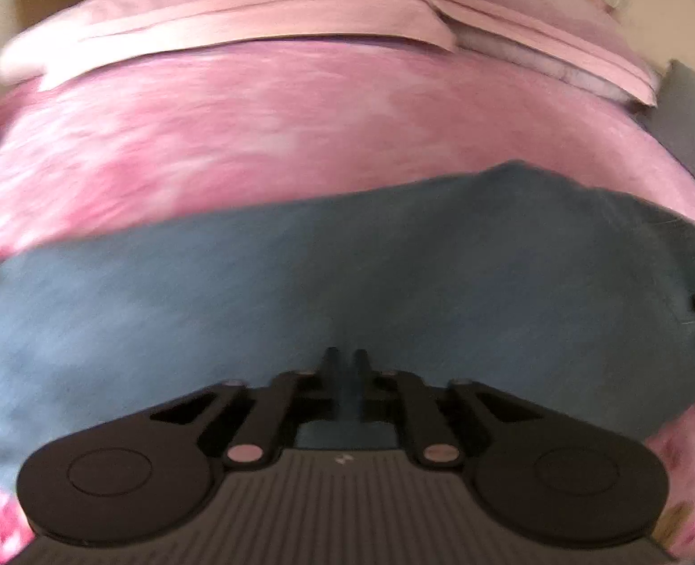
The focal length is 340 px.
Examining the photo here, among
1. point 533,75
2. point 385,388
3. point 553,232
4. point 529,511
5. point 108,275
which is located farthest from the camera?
point 533,75

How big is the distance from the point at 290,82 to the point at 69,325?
15.16 inches

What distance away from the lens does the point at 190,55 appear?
43.8 cm

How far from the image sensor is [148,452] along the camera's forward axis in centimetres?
5.4

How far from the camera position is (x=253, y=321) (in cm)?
17.2

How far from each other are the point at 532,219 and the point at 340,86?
0.30 meters

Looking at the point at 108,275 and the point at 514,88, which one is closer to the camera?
the point at 108,275

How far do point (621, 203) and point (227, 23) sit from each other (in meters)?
0.63

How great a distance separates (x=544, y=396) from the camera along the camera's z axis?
0.16 metres

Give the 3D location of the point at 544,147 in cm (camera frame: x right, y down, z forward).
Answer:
(27.1, -18.4, 37.2)

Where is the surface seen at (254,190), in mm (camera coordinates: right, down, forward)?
(-74, -73, 251)

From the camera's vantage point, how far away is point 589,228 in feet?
0.75

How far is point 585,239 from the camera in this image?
22.2cm

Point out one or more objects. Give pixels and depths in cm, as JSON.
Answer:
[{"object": "pink bedspread", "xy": [260, 139], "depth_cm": 29.8}, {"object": "teal-blue garment", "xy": [350, 282], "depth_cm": 18.8}]

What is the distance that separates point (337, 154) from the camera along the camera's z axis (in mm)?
292

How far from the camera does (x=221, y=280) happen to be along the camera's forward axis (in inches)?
7.20

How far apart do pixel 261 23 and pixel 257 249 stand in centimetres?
48.4

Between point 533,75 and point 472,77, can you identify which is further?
point 533,75
